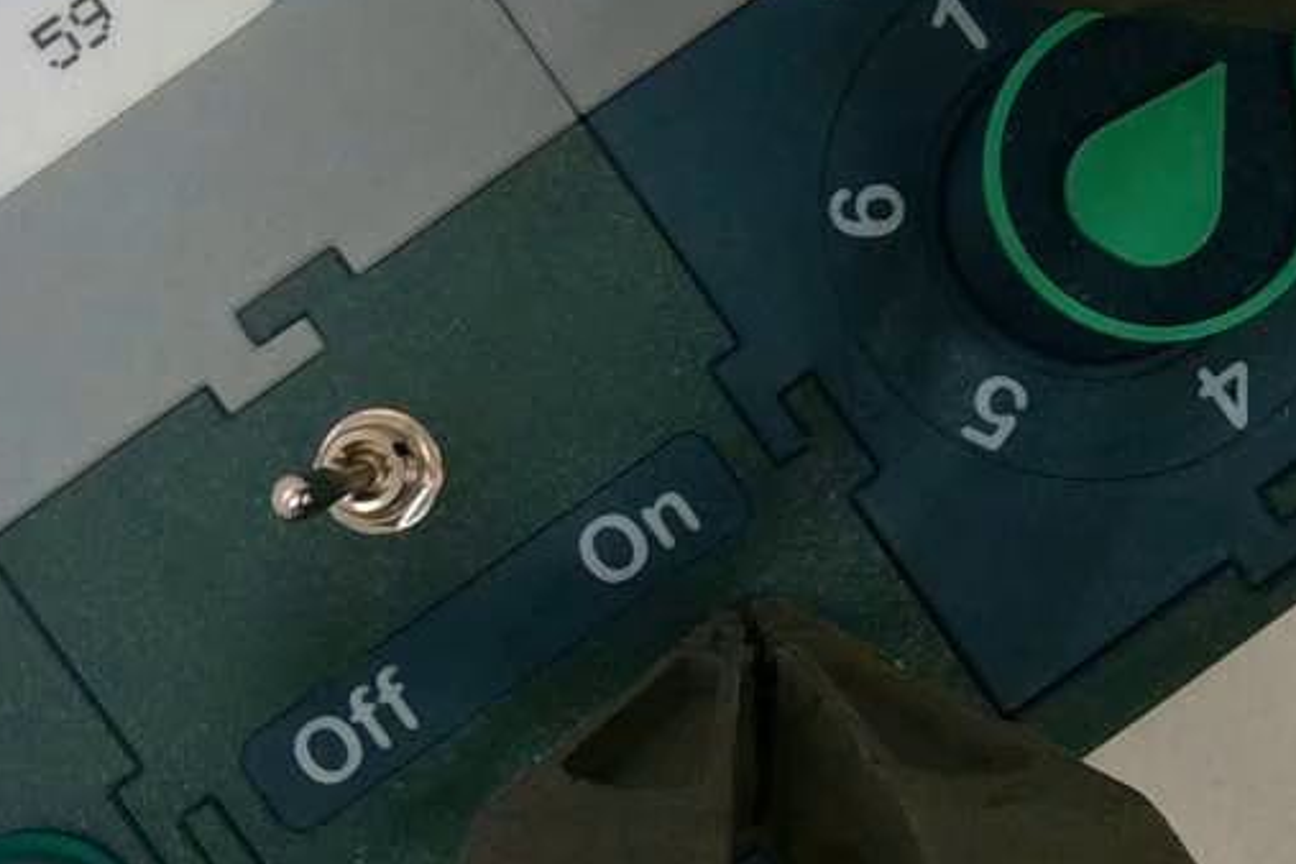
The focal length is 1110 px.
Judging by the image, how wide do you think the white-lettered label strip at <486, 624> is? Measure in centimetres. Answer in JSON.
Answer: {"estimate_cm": 1.5}
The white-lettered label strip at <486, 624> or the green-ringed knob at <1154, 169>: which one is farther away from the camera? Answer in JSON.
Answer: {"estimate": "white-lettered label strip"}
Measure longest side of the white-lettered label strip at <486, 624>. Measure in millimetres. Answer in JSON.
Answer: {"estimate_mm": 77}
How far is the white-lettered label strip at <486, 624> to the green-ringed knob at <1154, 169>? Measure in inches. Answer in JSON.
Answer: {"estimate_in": 4.0}
